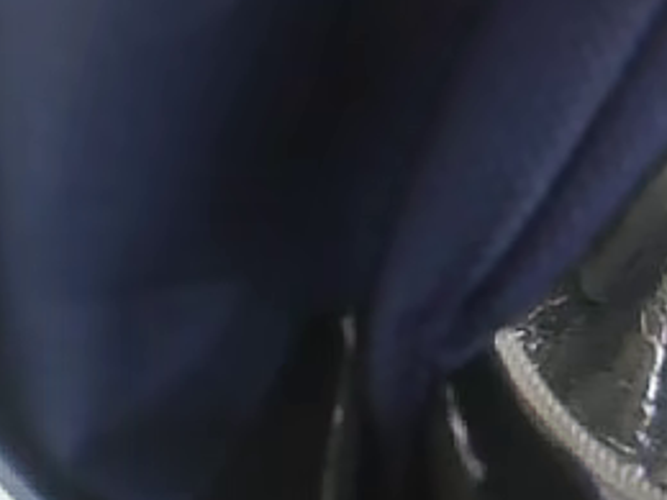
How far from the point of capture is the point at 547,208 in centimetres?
10.3

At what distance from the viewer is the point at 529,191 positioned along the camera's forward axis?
10.2 centimetres

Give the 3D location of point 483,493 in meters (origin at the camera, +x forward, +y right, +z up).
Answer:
(0.090, 0.010, -0.017)

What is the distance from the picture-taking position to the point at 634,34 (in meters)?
0.100

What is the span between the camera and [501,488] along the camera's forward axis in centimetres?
9.0

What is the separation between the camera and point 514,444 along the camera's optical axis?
0.310 feet

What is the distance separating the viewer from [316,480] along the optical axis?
8.9 cm

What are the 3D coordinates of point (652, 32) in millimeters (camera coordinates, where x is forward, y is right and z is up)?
(100, 26, 18)

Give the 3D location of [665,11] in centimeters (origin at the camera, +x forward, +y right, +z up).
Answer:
(10.0, 2.7, 1.9)

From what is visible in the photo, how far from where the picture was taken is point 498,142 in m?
0.103

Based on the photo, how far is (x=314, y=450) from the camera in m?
0.094

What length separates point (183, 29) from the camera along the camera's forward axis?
0.393 ft
